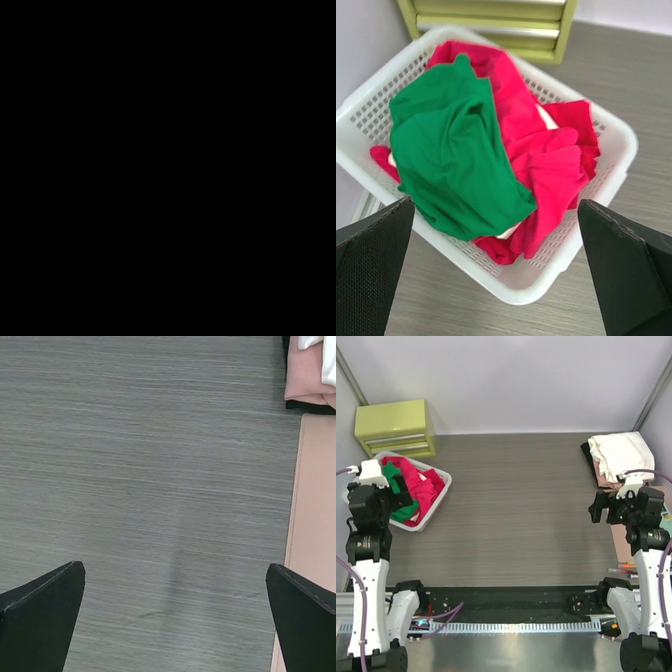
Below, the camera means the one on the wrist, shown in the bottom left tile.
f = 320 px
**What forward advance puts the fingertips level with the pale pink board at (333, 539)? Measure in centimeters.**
11.0 cm

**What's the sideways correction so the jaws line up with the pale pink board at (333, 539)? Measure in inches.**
6.0 in to the right

